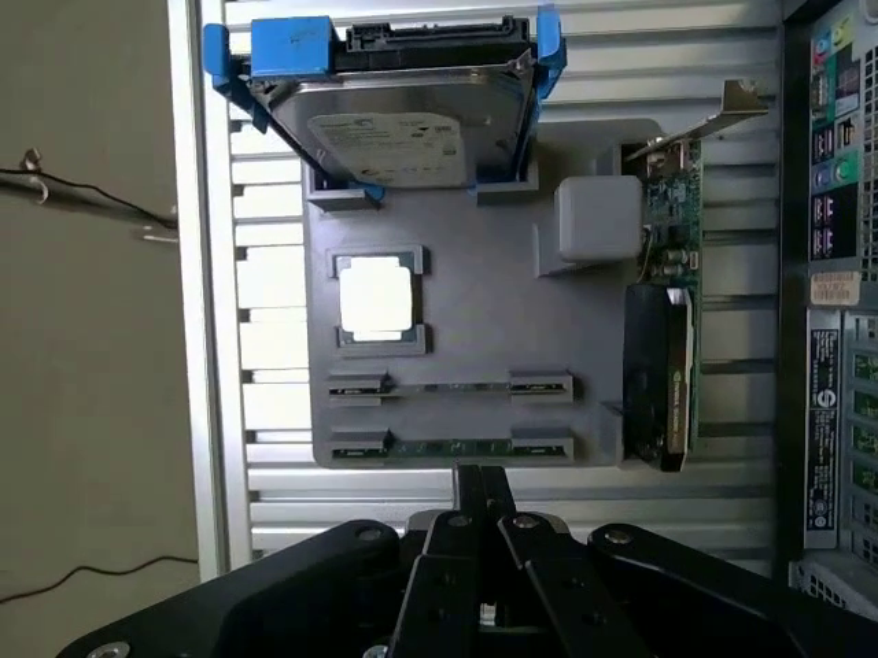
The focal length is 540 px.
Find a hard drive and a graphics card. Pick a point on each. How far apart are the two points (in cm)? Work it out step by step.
Hard drive: pixel (397, 137), depth ~ 23.3 cm
Graphics card: pixel (667, 369), depth ~ 25.3 cm
Offset in the image plane ~ 16.1 cm
Depth offset = 25.3 - 23.3 = 2.0 cm
Distance = sqrt(offset in the image plane**2 + depth offset**2) = sqrt(16.1**2 + 2.0**2) = 16.2 cm
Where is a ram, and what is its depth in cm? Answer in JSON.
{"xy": [453, 447], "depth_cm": 32.4}
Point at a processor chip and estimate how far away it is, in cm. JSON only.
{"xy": [377, 299], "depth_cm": 31.9}
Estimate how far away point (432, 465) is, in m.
0.346
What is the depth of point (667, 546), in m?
0.100
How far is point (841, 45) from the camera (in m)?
0.278
